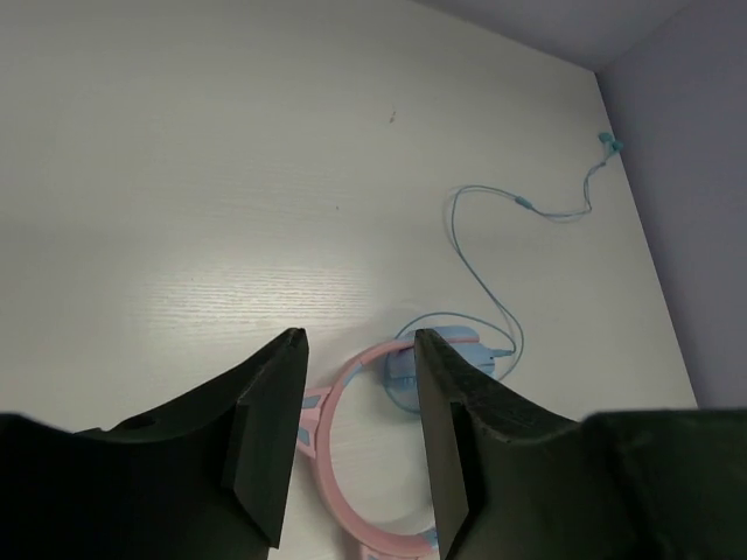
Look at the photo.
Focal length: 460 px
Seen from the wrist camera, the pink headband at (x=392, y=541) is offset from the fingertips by 1.8 cm to the right.
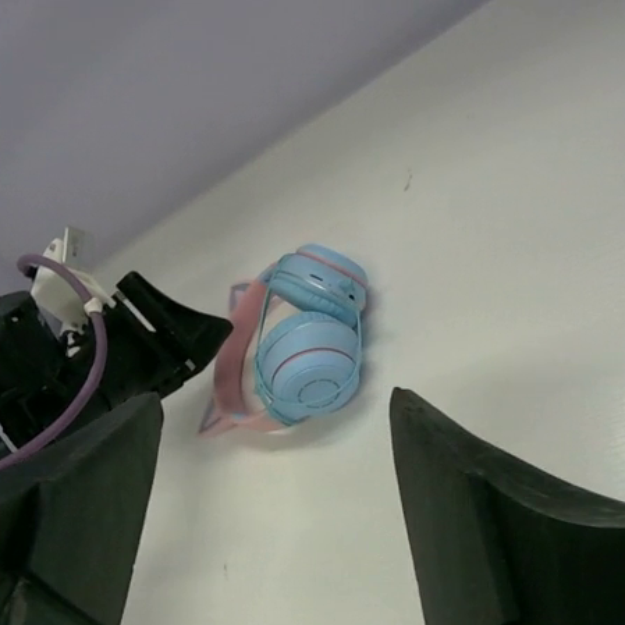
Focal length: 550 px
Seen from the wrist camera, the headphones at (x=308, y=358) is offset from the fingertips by 1.7 cm to the right.
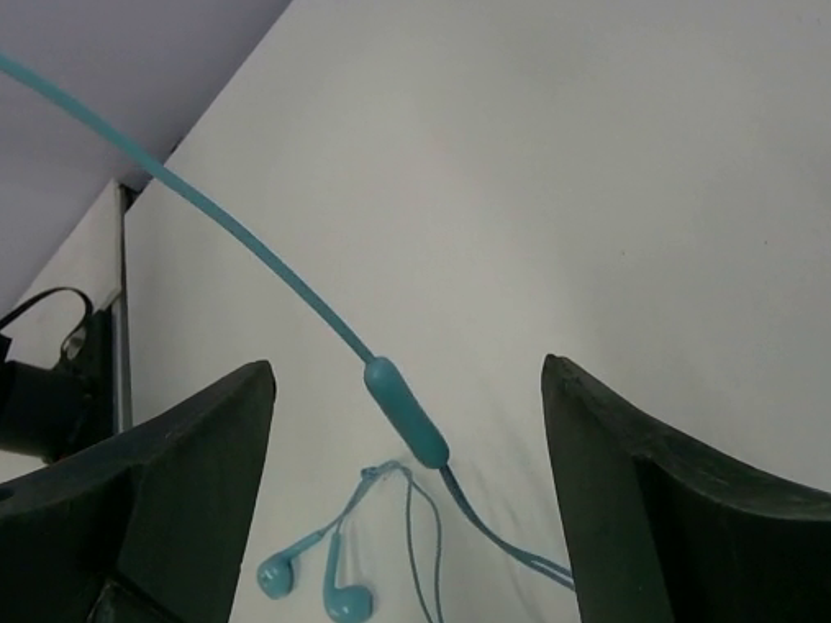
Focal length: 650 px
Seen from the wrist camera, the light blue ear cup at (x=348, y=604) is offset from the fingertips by 2.6 cm to the left.
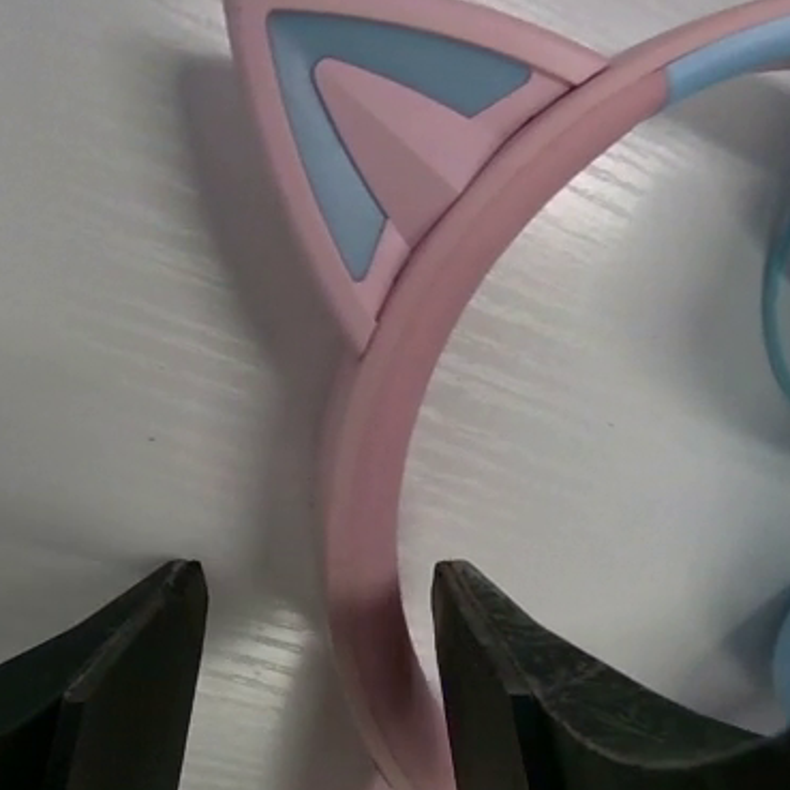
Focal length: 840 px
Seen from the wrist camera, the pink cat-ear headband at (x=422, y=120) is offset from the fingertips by 1.6 cm to the right.
